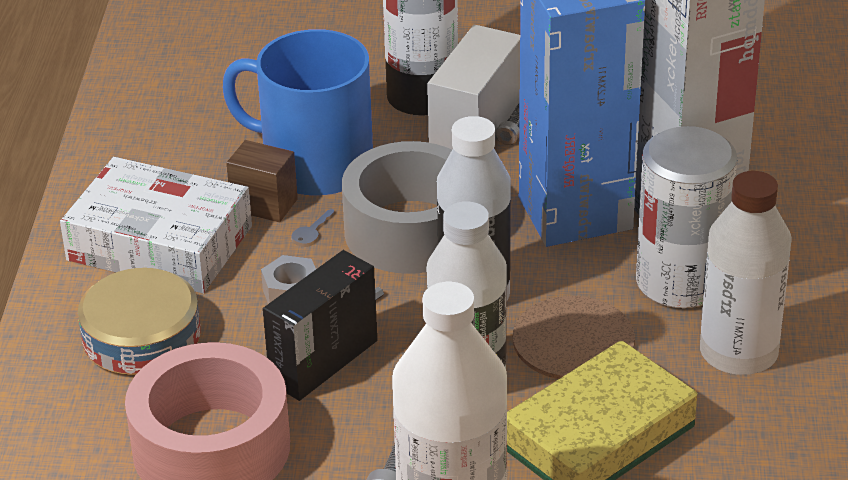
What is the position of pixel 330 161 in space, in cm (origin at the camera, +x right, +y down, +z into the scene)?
(-7.2, -6.1, 163.5)

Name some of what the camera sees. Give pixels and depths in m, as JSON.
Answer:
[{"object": "can", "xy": [681, 211], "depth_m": 1.478}]

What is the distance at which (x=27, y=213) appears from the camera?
3.08 meters

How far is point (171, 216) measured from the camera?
1.57 m

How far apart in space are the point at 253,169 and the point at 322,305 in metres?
0.20

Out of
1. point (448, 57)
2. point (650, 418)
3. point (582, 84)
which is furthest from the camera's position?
point (448, 57)

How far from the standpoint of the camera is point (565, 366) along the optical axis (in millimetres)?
1487

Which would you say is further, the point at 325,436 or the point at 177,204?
the point at 177,204

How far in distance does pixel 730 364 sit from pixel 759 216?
0.12 meters

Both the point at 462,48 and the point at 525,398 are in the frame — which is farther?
the point at 462,48

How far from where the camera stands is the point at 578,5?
147.9 cm

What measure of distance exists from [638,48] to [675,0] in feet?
0.18

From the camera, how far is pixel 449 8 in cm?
168.3

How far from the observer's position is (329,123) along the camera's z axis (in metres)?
1.61

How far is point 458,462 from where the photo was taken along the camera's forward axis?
127.0 cm

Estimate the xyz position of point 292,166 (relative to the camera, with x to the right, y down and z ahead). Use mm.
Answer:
(-101, -57, 1625)

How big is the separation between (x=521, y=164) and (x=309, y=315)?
26.2cm

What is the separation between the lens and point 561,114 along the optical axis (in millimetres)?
1523
